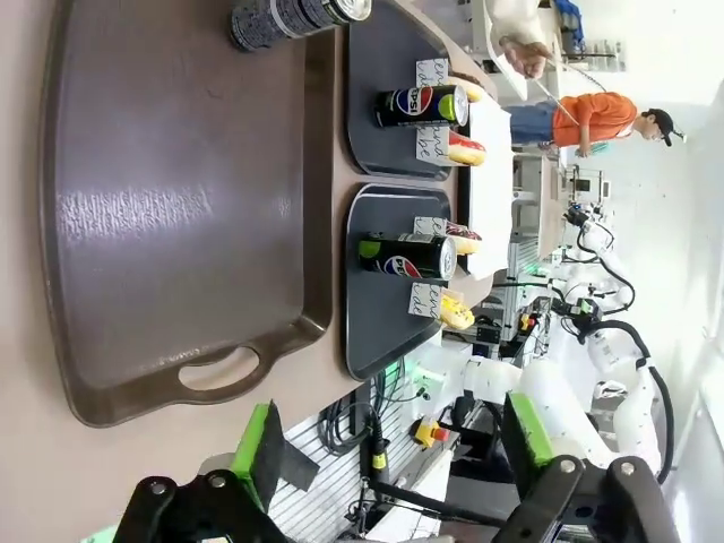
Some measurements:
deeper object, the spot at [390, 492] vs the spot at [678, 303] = The spot at [678, 303].
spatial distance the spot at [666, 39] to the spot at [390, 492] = 485.0 centimetres.
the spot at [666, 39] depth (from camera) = 287.1 centimetres.
